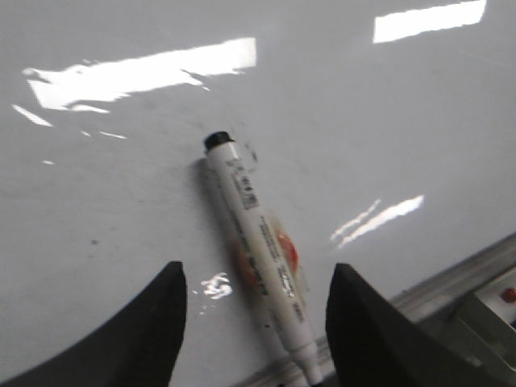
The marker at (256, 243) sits 18.0 centimeters from the camera.
